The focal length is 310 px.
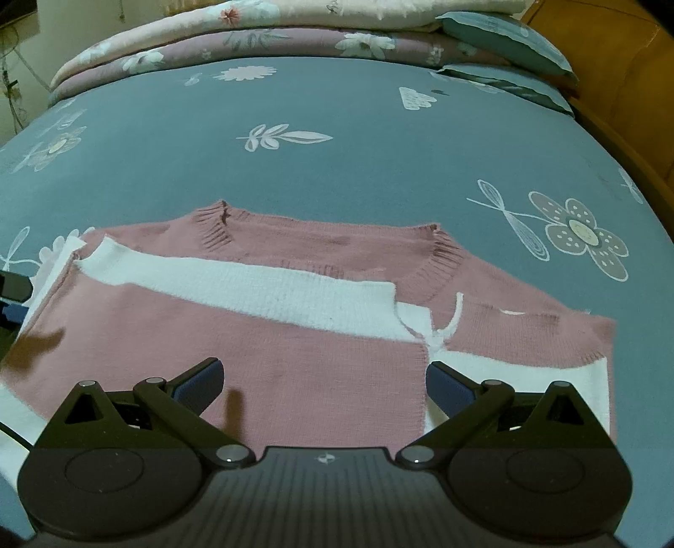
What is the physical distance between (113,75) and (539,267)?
1.317 metres

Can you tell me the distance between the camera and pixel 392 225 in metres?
0.263

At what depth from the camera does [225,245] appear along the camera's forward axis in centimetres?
23.5

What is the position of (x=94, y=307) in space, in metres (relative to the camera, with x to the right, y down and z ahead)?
(-0.171, 0.015, 0.184)

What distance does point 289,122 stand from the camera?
392 mm

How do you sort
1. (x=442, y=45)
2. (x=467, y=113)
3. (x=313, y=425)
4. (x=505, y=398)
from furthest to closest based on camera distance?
1. (x=442, y=45)
2. (x=467, y=113)
3. (x=313, y=425)
4. (x=505, y=398)

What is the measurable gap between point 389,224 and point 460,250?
0.220ft

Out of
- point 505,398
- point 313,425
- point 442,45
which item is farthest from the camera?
point 442,45

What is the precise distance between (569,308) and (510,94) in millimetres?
743

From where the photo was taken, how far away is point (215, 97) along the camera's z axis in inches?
18.77

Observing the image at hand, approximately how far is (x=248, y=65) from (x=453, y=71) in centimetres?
54.1

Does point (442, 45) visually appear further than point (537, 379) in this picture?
Yes

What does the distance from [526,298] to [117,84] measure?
119.0 centimetres

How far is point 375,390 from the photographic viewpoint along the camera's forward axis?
0.515 feet

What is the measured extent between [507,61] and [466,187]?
72.6cm

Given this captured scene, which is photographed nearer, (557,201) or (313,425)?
(313,425)

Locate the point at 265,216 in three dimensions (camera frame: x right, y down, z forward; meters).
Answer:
(-0.052, -0.061, 0.260)

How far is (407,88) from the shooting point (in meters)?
0.514

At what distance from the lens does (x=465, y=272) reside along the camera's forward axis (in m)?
0.215

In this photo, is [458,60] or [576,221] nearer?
[576,221]

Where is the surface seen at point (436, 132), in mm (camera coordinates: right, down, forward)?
(158, -222, 389)

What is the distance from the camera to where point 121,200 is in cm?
28.9

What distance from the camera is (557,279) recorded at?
0.762ft
